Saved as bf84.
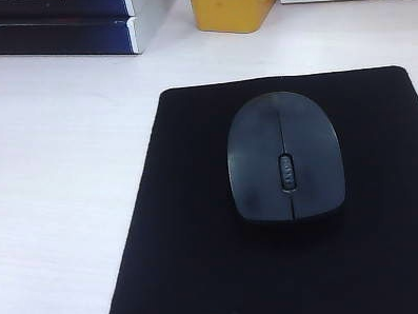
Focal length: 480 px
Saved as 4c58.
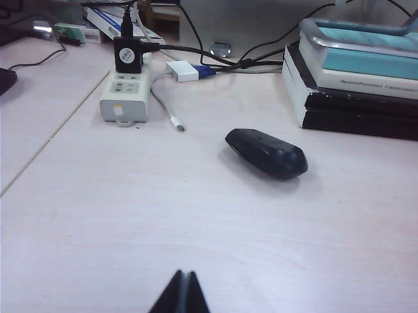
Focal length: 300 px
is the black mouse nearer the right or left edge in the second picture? right
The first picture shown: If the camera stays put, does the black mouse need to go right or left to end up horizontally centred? left
